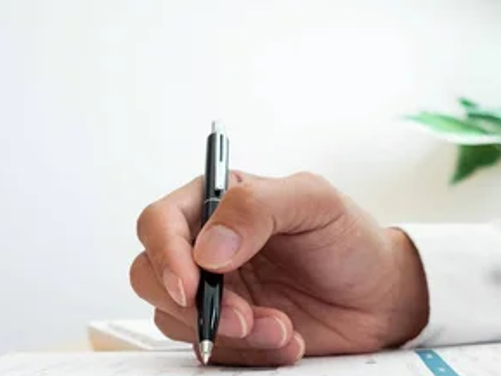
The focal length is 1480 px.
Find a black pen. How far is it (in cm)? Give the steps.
Pixel: (208, 208)
Opposite edges: (207, 363), (217, 122)
Apparent size = √((217 - 207)² + (363 - 122)²) = 241 px
True size ≈ 13.3 cm
Depth = focal length · true size / apparent size = 1480 · 13.3 / 241 = 81.7 cm
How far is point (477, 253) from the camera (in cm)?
95.1
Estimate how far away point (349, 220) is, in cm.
88.6
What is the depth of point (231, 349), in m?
0.838
